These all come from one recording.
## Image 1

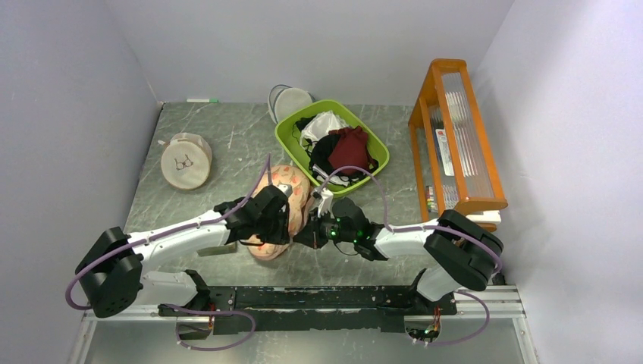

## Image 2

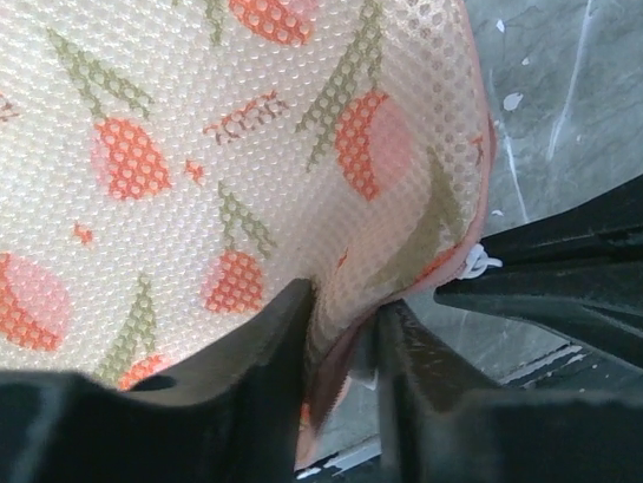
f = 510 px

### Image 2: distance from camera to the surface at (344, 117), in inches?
5.4 in

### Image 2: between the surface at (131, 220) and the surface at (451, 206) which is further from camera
The surface at (131, 220)

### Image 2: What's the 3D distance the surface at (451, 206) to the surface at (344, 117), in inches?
1.6 in

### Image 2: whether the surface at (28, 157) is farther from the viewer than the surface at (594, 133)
No

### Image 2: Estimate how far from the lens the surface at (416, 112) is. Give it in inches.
4.8 in

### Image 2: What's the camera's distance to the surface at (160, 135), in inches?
5.6 in

